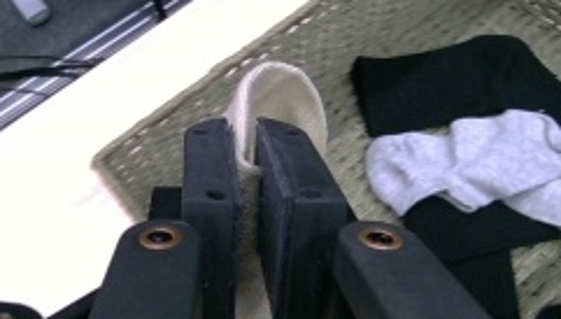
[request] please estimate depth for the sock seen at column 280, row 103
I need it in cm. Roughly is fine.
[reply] 16
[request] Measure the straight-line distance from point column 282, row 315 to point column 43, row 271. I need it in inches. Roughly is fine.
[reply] 14
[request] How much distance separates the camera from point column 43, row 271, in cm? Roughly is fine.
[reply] 38
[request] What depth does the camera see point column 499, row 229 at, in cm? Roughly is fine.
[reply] 37
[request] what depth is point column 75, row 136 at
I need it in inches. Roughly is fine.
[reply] 17
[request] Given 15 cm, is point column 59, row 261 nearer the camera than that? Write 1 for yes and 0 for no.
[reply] 0
